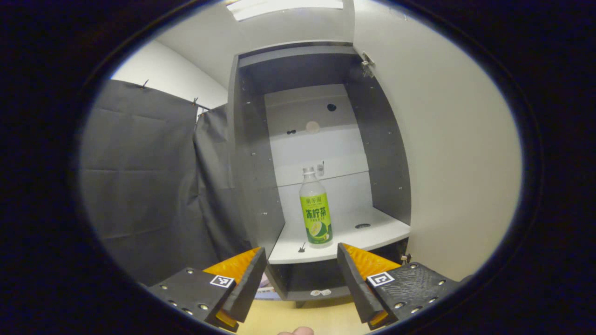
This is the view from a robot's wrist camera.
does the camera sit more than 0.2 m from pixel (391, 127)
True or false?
True
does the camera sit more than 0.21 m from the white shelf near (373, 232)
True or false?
True
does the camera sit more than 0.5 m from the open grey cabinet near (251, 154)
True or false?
False
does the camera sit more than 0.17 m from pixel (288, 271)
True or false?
True
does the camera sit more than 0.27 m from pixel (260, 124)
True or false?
True
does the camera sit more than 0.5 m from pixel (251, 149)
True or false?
False
